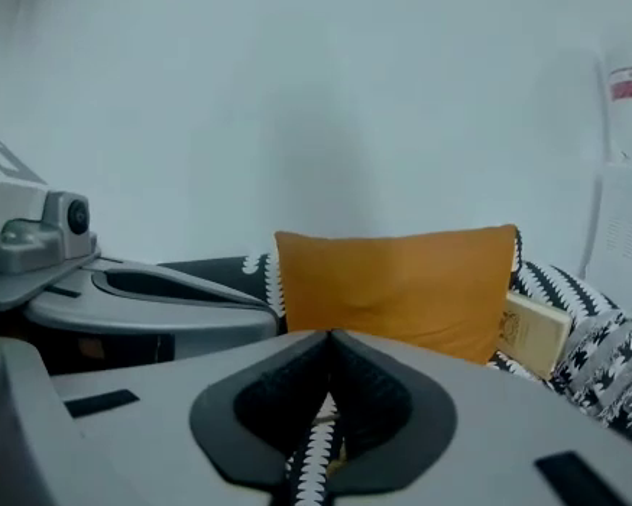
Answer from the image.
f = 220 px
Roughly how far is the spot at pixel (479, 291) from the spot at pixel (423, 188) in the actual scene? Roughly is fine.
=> approximately 29 cm
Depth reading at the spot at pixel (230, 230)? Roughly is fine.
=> approximately 62 cm
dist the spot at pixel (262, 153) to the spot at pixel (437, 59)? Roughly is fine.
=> approximately 53 cm
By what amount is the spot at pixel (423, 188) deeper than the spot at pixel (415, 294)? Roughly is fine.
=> approximately 12 cm
